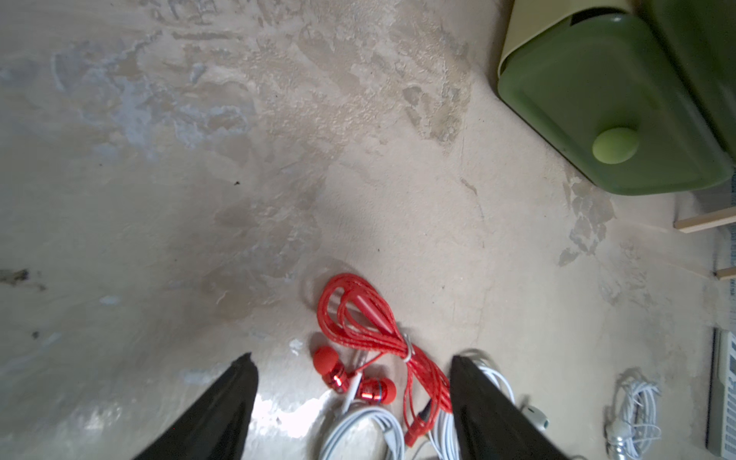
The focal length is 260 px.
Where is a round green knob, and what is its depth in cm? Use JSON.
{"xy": [617, 142], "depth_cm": 18.2}
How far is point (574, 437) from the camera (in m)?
0.22
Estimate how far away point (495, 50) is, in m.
0.20
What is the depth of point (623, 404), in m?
0.27
